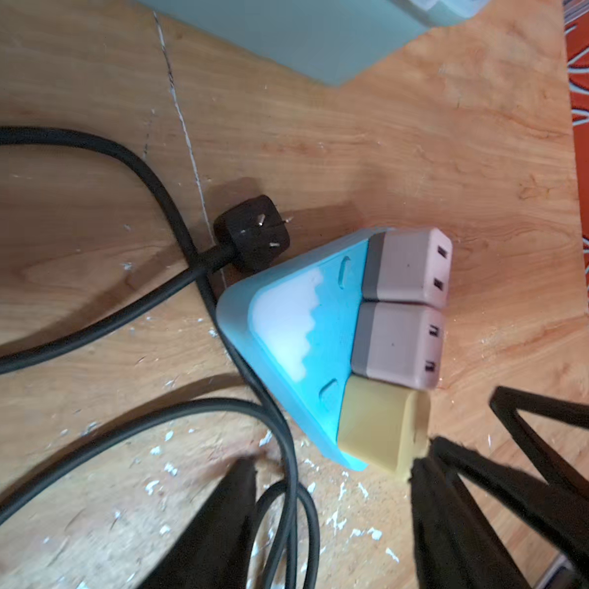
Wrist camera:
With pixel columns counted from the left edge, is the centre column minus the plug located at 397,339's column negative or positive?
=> negative
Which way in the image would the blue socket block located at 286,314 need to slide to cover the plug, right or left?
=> right
